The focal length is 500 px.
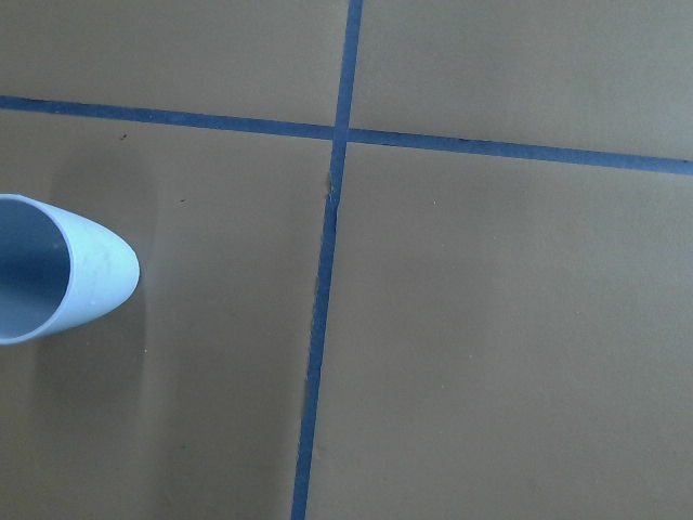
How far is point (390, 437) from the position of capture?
0.36 meters

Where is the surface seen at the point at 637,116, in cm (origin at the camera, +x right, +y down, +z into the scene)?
(20.9, -10.2, 36.0)

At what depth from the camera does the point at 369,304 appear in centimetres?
36.0

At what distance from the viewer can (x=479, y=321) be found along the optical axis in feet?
1.17

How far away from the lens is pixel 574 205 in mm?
359

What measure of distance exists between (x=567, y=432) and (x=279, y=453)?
0.671ft

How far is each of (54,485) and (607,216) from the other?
443mm

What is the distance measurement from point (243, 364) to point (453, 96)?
0.25m

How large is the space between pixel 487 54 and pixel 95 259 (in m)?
0.30

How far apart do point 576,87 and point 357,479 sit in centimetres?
32.2

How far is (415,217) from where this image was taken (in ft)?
1.19

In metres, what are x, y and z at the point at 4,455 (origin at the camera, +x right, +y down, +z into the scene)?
(-0.250, 0.144, 0.362)

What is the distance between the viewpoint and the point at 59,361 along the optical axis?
1.194 feet

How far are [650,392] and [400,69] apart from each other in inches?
11.47

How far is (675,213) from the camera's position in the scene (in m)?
0.36

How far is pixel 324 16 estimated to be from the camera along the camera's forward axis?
369mm

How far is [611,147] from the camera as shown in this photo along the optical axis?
36.0 centimetres

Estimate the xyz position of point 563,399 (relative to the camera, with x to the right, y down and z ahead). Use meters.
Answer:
(0.152, 0.100, 0.354)
